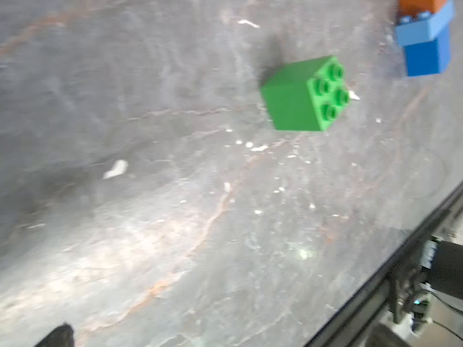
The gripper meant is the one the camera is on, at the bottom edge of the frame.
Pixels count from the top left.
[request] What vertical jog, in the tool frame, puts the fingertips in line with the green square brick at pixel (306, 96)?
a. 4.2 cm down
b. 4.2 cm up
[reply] b
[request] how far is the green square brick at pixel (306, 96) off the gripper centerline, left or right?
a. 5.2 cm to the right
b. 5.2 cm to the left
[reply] a
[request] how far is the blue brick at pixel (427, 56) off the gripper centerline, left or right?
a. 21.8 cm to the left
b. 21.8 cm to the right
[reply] b
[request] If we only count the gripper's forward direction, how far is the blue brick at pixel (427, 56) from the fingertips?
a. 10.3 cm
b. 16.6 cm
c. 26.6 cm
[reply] c
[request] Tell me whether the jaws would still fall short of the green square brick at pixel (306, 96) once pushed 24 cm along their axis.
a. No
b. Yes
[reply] a
